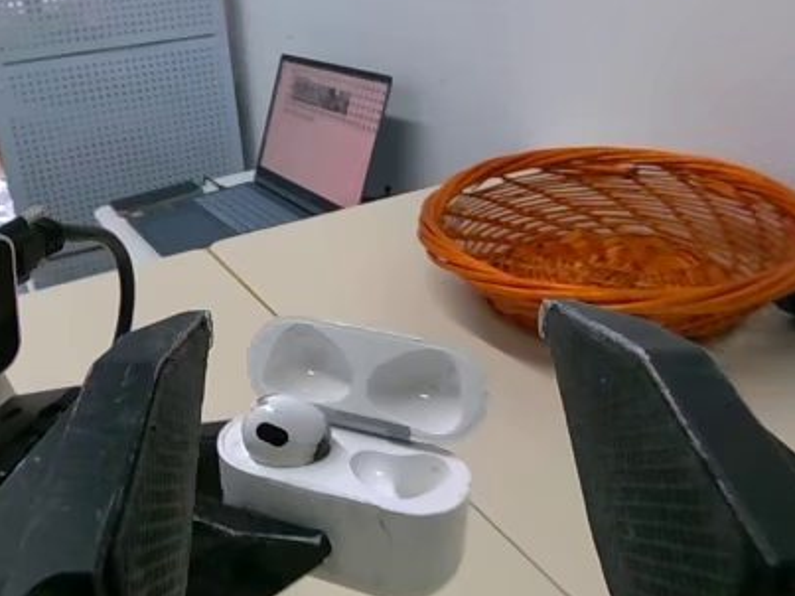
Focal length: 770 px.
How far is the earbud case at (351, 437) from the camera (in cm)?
17.6
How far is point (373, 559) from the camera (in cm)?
16.7
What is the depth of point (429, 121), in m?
1.011
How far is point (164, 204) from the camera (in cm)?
128.8
